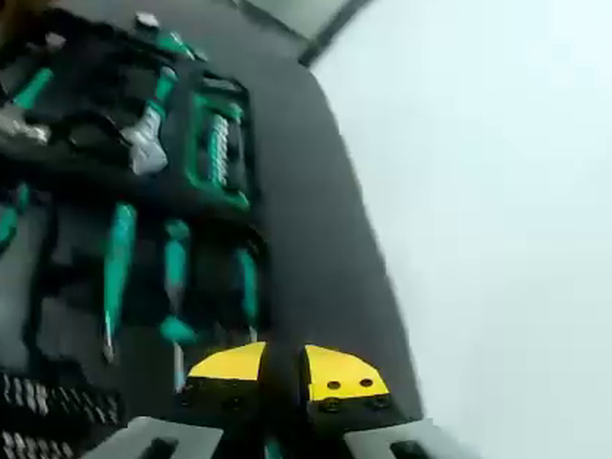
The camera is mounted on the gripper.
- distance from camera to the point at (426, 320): 42 cm
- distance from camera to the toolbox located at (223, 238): 28 cm
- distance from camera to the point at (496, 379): 30 cm
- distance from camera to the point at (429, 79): 53 cm
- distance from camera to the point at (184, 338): 20 cm
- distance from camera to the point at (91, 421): 12 cm
